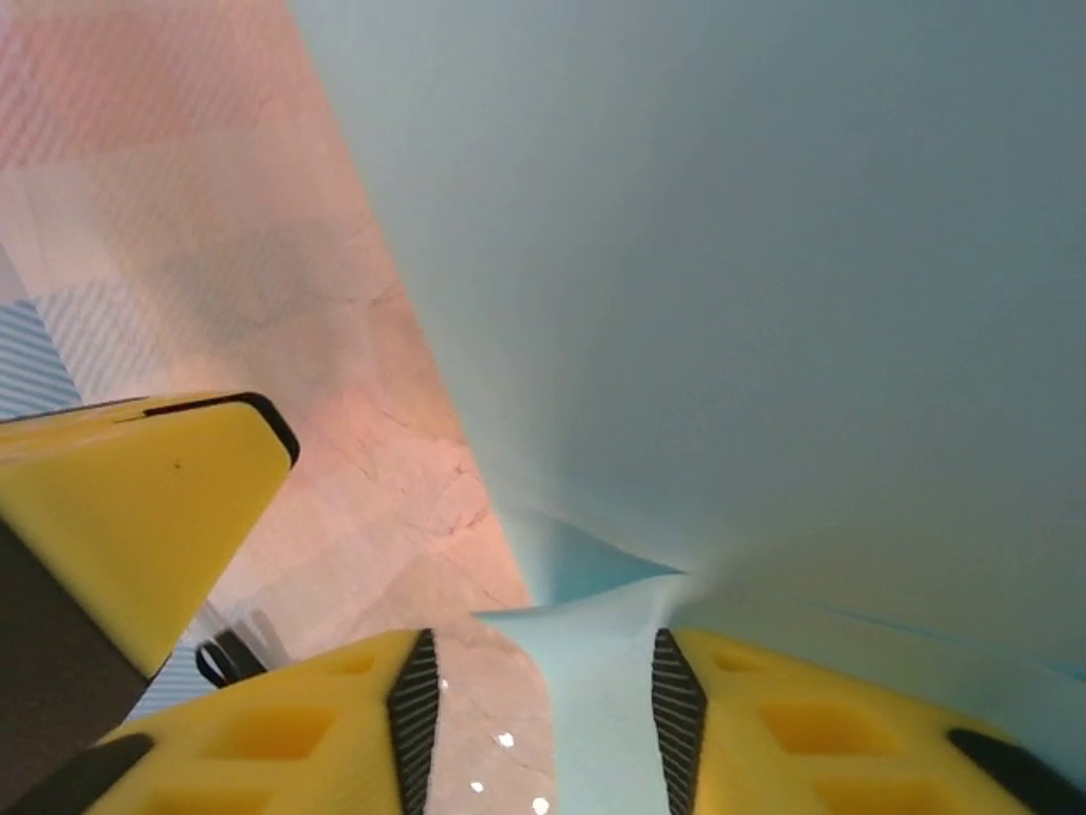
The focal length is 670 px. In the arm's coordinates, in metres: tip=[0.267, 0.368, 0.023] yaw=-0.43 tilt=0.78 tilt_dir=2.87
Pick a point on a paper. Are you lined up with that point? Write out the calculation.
Paper: at (764, 255)
Spot straight below the gripper: (603, 609)
Gap right in the image ≈ 0.016 m
Gap up in the image ≈ 0.059 m
Image right, in the arm's axes = (cos(yaw), sin(yaw)) = (cos(-0.43), sin(-0.43)) = (0.909, -0.417)
Image up, in the arm's axes = (-sin(yaw), cos(yaw)) = (0.417, 0.909)
Move = gap right * image right + gap up * image up = 0.016 * (0.909, -0.417) + 0.059 * (0.417, 0.909) = (0.039, 0.047) m
Target = tip + move = (0.267, 0.368) + (0.039, 0.047) = (0.306, 0.415) m
Length of the move = sqrt(0.039^2 + 0.047^2) = 0.061 m
Lined up (within 0.02 m)? 0.061 >= 0.02, so no
